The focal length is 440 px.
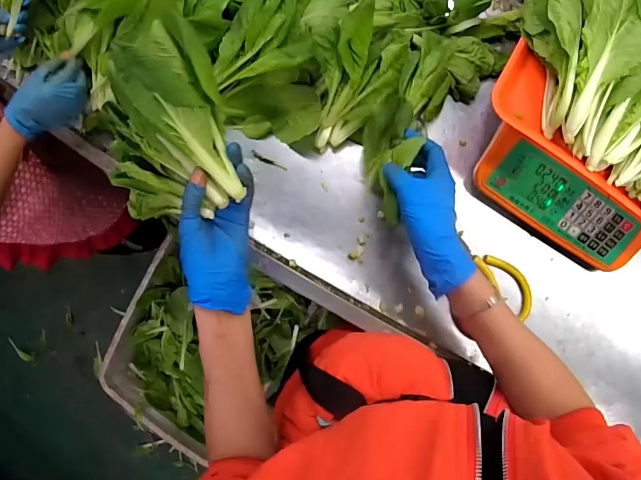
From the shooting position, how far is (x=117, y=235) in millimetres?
1007

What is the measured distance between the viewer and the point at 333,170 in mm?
525

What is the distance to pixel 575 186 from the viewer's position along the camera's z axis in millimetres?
432

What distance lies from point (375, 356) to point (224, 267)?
0.547ft

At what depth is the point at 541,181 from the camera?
45.0 cm

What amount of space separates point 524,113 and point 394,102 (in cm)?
14.4

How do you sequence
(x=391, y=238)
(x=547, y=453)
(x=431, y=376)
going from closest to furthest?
(x=547, y=453) < (x=431, y=376) < (x=391, y=238)

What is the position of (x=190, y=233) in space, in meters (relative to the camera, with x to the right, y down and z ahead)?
(-0.116, -0.007, 0.378)

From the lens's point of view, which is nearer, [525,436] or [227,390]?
[525,436]

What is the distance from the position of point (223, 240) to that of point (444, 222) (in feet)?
0.682

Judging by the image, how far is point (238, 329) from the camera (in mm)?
403

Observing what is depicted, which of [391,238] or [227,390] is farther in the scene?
[391,238]

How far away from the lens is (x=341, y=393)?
39.7 cm

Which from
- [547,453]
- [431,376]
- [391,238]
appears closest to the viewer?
[547,453]

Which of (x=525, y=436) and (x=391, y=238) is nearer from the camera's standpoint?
(x=525, y=436)

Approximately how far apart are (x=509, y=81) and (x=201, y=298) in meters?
0.375

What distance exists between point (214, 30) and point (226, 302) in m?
0.327

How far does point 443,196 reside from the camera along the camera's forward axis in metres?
0.410

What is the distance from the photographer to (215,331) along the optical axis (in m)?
0.398

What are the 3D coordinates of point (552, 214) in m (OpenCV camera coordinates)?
(0.272, -0.033, 0.463)

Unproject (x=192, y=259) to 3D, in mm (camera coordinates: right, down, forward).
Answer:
(-116, 17, 383)

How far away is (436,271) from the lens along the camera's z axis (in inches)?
15.44

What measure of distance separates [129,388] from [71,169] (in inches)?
27.68
